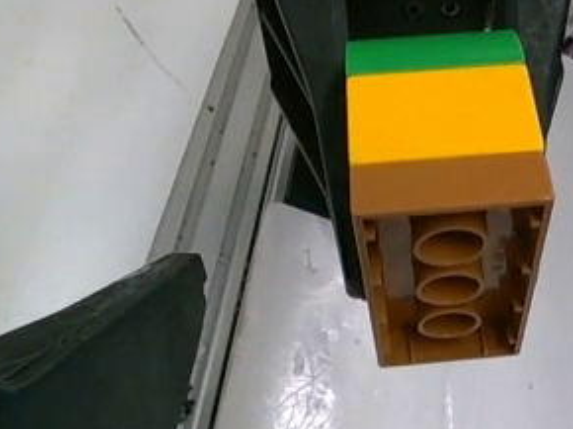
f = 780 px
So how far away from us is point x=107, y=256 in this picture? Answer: Approx. 0.504 m.
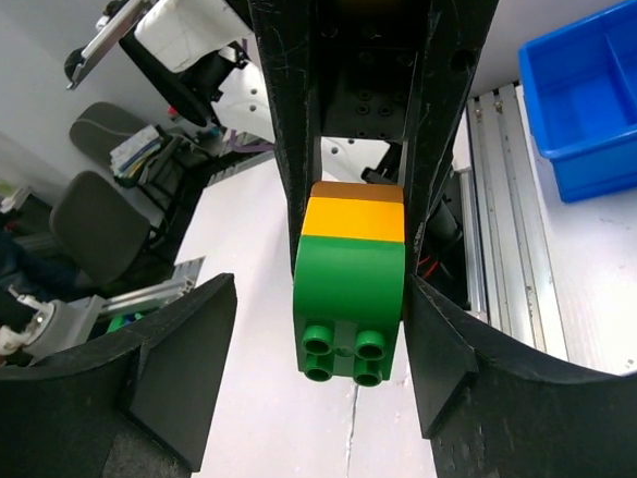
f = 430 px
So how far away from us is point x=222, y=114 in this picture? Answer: Approx. 0.454 m.
